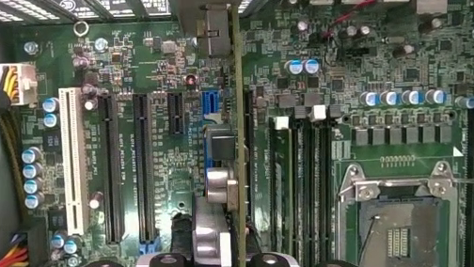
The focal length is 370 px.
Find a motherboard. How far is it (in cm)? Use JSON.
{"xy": [355, 115], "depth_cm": 22.5}
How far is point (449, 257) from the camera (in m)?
0.23
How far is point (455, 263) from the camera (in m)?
0.23
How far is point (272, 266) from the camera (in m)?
0.10
